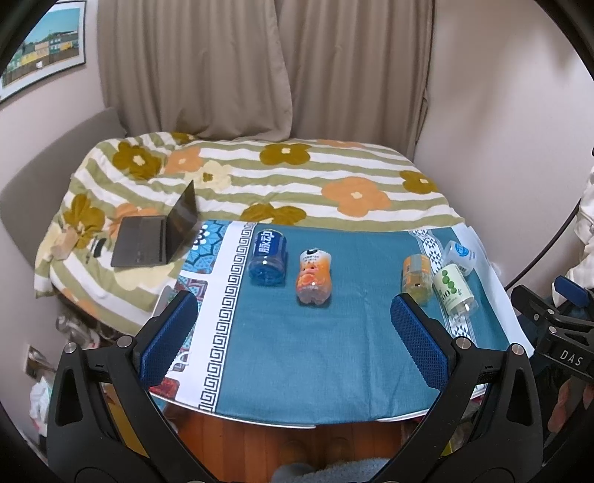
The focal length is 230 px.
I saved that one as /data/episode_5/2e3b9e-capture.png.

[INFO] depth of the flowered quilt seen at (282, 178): 99.2 cm
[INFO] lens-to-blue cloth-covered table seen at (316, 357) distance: 30.8 cm
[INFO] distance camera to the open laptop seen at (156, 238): 72.9 cm
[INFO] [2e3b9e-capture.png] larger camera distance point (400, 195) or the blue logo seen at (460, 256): point (400, 195)
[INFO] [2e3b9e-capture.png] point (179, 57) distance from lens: 96.5 cm
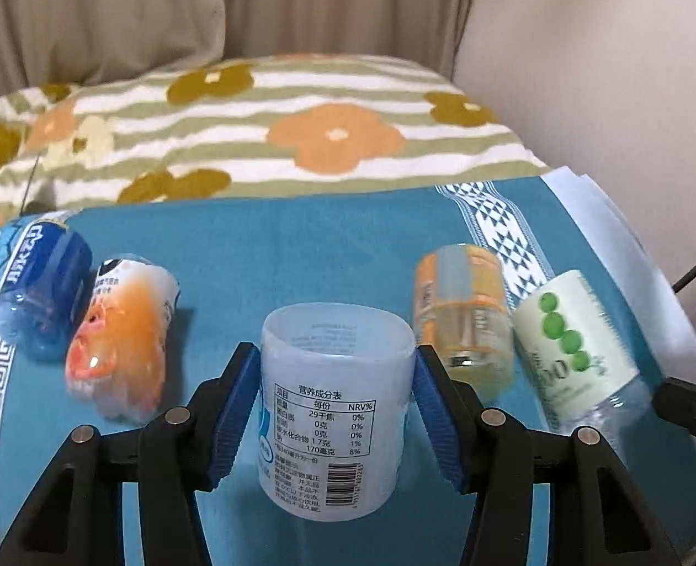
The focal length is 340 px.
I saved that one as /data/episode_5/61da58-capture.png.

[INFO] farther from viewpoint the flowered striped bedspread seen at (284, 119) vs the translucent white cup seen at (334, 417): the flowered striped bedspread
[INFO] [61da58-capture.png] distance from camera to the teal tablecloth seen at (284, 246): 25.4 cm
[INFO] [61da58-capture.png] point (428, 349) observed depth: 11.1 cm
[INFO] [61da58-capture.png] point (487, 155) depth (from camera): 64.4 cm
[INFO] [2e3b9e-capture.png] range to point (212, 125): 135.0 cm
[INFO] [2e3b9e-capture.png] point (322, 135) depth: 143.6 cm
